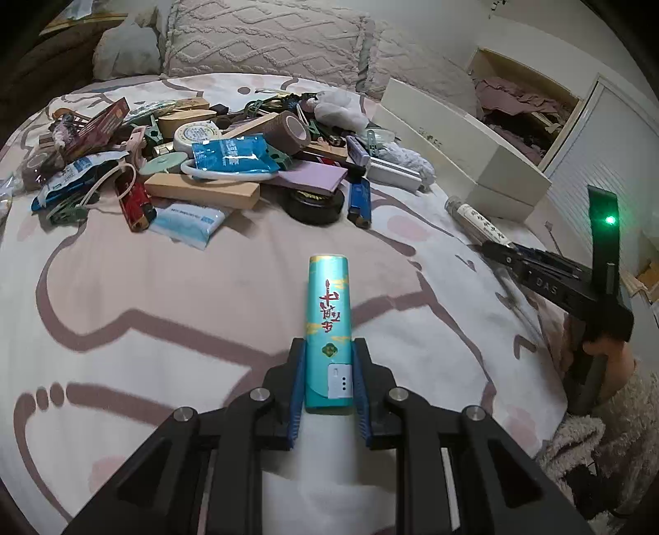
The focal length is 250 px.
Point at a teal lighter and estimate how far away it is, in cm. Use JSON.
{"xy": [328, 299], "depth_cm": 12.2}
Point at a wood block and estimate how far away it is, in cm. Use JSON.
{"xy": [241, 196], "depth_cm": 14.7}
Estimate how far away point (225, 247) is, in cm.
14.7
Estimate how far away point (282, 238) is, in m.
0.17
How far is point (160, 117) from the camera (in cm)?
19.2
